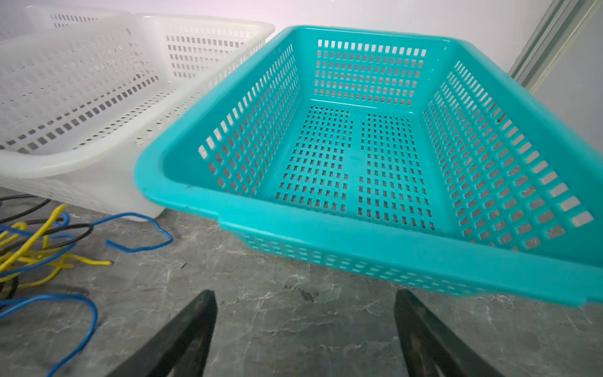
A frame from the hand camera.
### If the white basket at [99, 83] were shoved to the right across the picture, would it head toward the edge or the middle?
The middle

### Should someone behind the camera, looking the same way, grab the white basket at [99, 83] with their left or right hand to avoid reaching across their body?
Left

